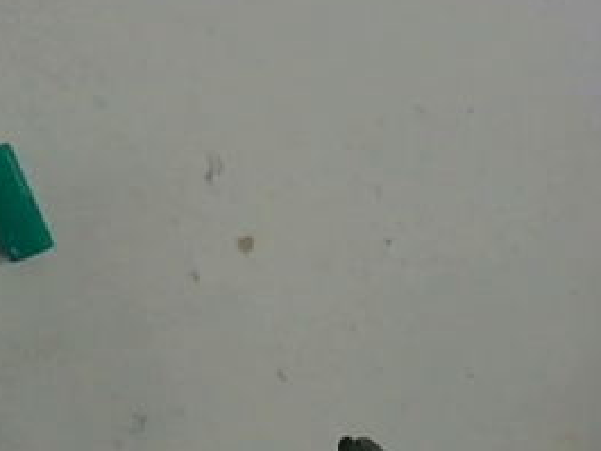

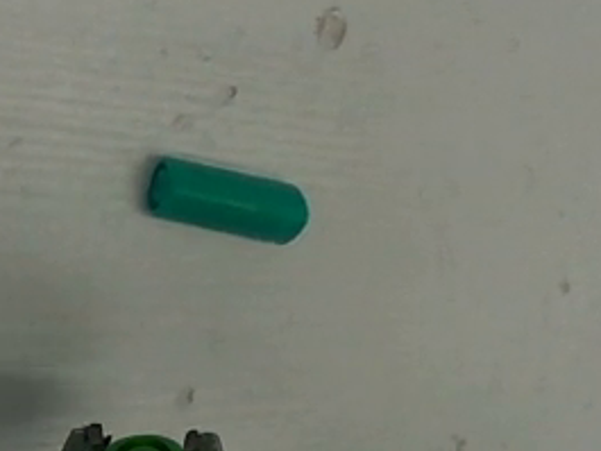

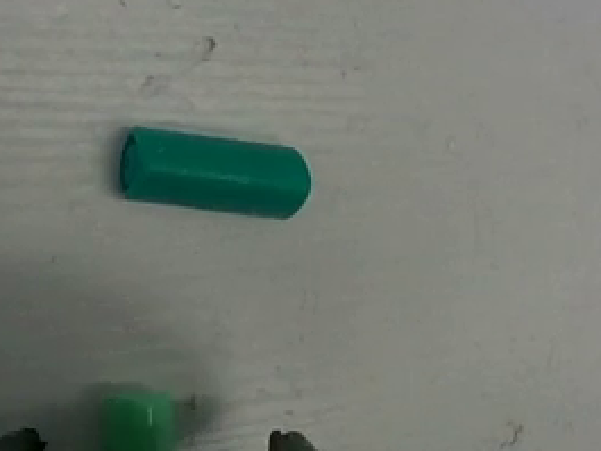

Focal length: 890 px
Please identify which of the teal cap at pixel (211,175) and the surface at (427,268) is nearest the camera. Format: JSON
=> {"value": "teal cap at pixel (211,175)"}
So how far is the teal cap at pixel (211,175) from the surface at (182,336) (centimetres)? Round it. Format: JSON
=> {"value_cm": 3}
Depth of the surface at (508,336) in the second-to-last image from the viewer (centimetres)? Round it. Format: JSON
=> {"value_cm": 22}
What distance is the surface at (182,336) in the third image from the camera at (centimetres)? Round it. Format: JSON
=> {"value_cm": 15}
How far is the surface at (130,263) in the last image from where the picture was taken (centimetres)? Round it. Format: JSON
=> {"value_cm": 15}
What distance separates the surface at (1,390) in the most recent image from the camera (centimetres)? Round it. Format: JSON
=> {"value_cm": 14}
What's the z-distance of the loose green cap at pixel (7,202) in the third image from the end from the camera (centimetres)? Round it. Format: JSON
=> {"value_cm": 23}
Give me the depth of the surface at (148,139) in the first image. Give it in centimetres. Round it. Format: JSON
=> {"value_cm": 27}
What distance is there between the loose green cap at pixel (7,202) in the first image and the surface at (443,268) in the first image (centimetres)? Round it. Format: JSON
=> {"value_cm": 19}
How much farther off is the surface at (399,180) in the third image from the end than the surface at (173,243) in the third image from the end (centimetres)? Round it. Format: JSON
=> {"value_cm": 8}
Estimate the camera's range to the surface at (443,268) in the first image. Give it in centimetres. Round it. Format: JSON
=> {"value_cm": 37}
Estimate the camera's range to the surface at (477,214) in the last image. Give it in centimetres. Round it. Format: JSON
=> {"value_cm": 18}
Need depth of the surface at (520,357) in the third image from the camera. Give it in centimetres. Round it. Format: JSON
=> {"value_cm": 19}
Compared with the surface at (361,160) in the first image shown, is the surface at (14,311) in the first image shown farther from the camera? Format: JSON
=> {"value": false}
